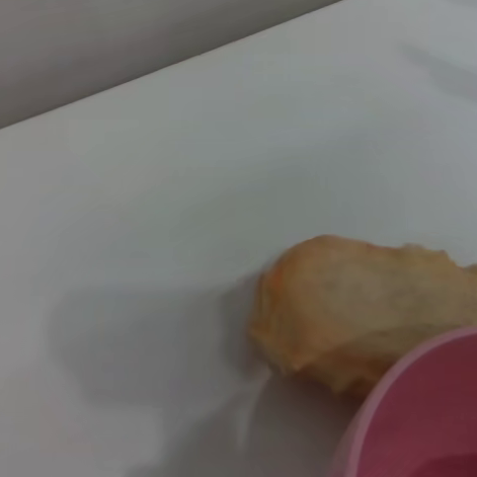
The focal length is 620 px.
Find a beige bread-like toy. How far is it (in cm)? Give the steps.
Position in the image: (364, 325)
Edges: (362, 396), (379, 246)
Apparent size = sqrt((379 - 362)**2 + (396 - 246)**2) = 151 px
Real size ~ 6.5 cm
Depth = focal length * real size / apparent size = 620 * 6.5 / 151 = 26.7 cm
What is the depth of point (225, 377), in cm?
26.9
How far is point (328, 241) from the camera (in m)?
0.272
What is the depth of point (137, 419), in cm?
26.0
